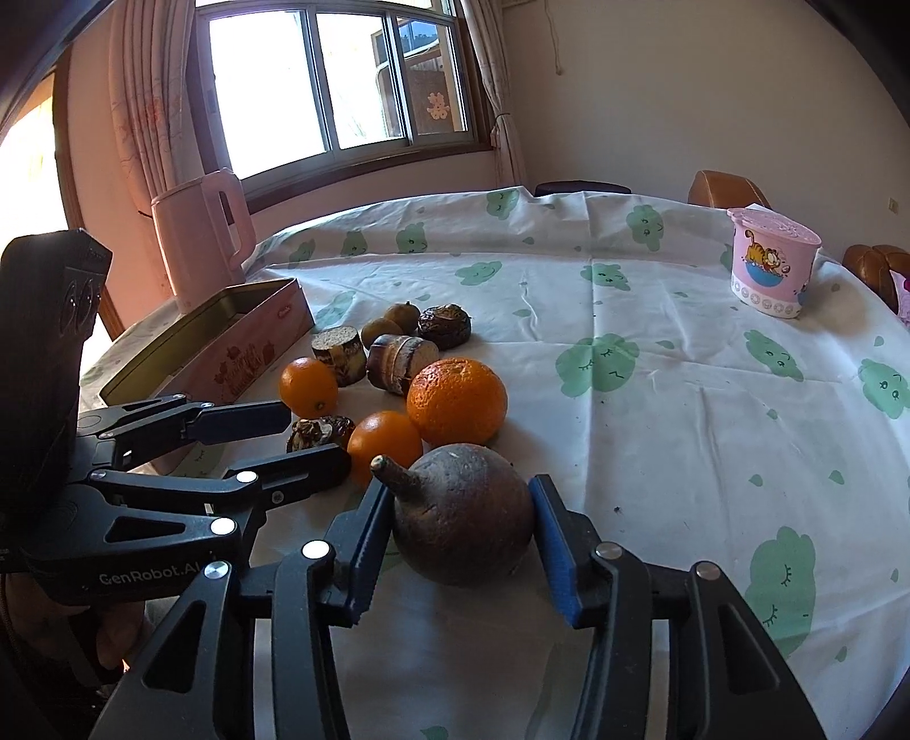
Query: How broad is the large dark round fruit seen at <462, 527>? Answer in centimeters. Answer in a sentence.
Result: The large dark round fruit seen at <462, 527> is roughly 4.2 cm across.
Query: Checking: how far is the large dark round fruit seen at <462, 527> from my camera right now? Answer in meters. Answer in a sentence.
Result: In camera coordinates, the large dark round fruit seen at <462, 527> has a depth of 0.089 m.
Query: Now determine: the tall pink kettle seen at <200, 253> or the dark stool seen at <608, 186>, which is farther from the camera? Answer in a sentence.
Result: Of the tall pink kettle seen at <200, 253> and the dark stool seen at <608, 186>, the camera is farther from the dark stool.
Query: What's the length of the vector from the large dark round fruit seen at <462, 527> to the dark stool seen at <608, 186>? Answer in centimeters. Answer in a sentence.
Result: Measured in 3D, the distance from the large dark round fruit seen at <462, 527> to the dark stool seen at <608, 186> is 224.4 cm.
